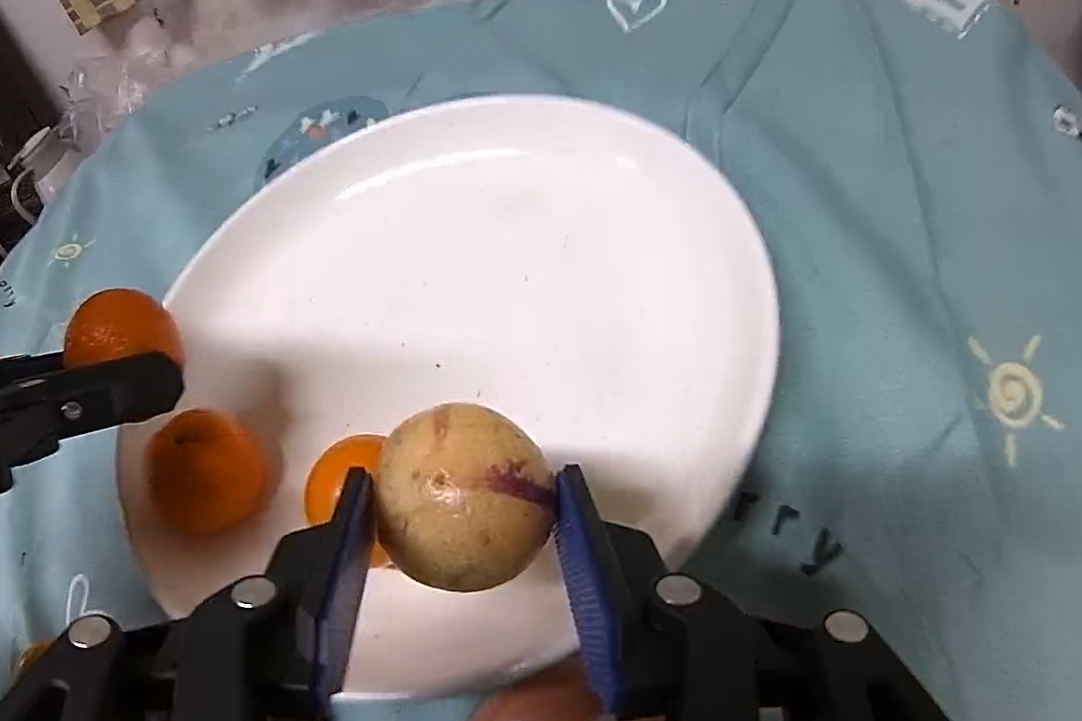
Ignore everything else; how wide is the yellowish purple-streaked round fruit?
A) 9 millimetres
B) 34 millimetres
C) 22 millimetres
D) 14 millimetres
B) 34 millimetres
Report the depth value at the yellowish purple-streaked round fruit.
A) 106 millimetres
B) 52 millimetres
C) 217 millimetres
A) 106 millimetres
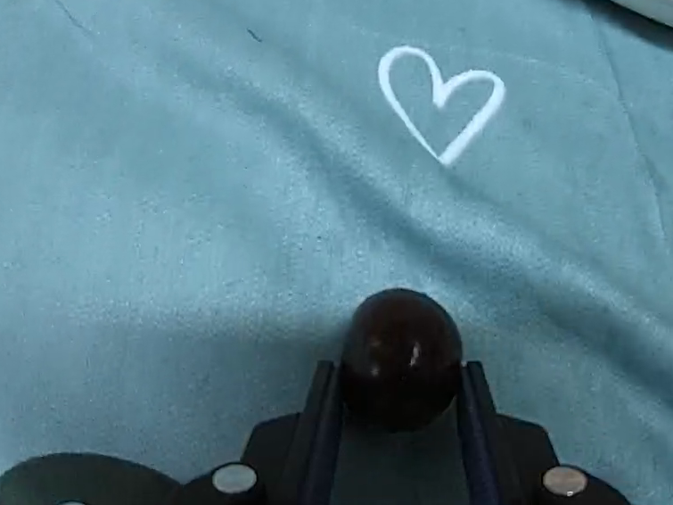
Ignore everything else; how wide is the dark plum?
26 millimetres
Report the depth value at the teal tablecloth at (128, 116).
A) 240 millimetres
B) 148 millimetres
B) 148 millimetres
